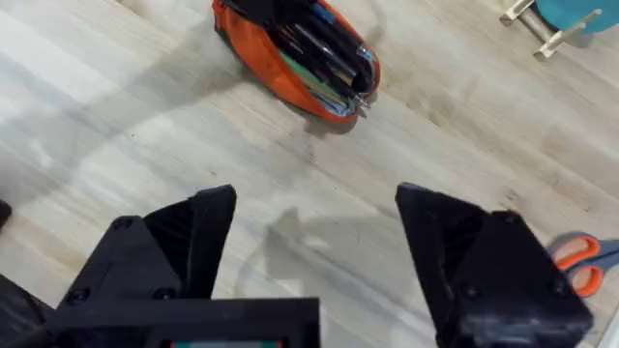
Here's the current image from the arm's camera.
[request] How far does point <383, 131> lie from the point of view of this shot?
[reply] 464 millimeters
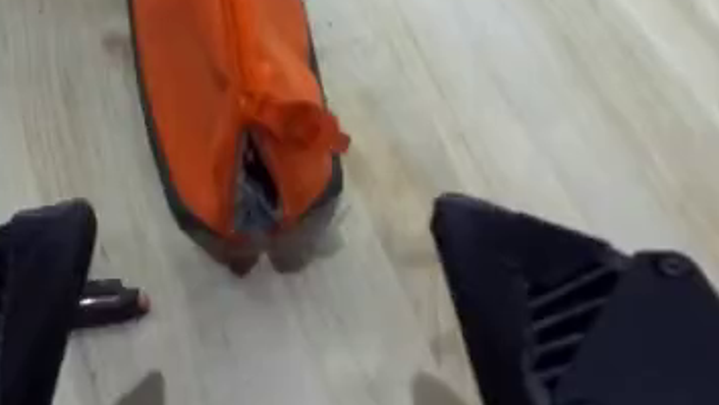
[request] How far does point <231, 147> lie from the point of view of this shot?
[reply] 263 millimeters
